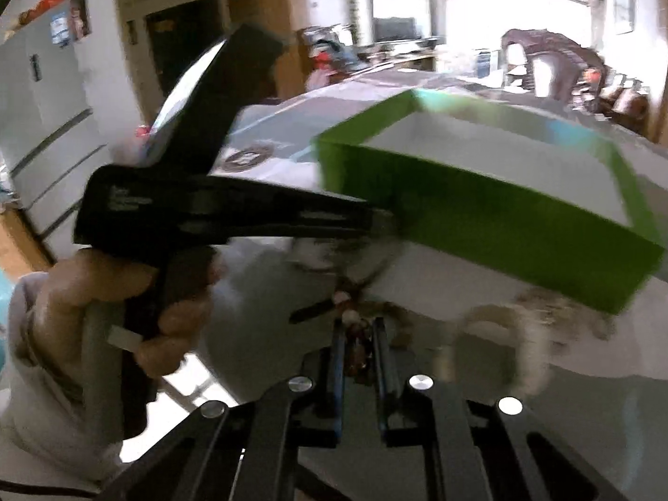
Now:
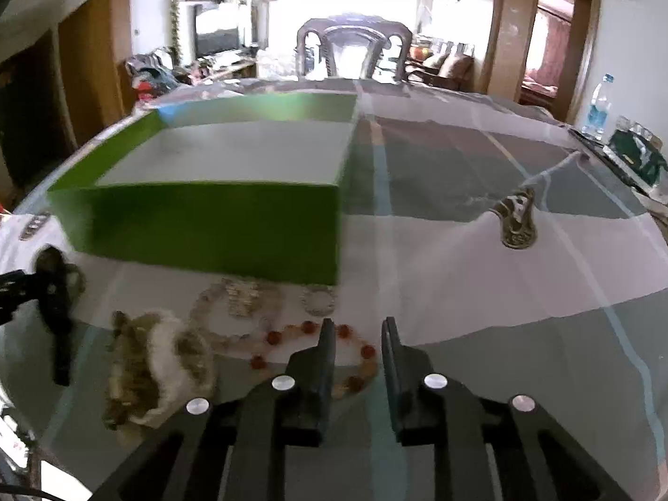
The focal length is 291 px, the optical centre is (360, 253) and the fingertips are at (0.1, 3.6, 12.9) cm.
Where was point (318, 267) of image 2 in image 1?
[613, 300]
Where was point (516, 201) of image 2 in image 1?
out of view
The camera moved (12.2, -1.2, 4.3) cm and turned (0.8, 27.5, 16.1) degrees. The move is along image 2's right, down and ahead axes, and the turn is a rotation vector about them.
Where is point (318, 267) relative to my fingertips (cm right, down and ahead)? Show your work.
In image 1: (613, 300)
Lens distortion: too large to triangulate
Depth ≈ 17.7 cm
Right of the camera = (x - centre x) · depth / focal length = (318 - 360) · 17.7 / 291 = -2.6 cm
Down from the camera = (y - centre y) · depth / focal length = (267 - 253) · 17.7 / 291 = 0.9 cm
Offset = (right, down, depth) - fingertips = (-2.6, 0.9, 17.7) - (0.1, 3.6, 12.9) = (-2.7, -2.7, 4.8) cm
If I closed now, would that point be between the fingertips? no
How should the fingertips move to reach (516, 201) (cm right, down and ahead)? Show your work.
In image 1: out of view, so can't triangulate
Depth ≈ 23.9 cm
Right of the camera ≈ 14.4 cm
Down from the camera ≈ -4.8 cm
Offset = (right, down, depth) - fingertips = (14.4, -4.8, 23.9) - (0.1, 3.6, 12.9) = (14.3, -8.4, 11.0) cm
If I closed now, would that point be between the fingertips? no
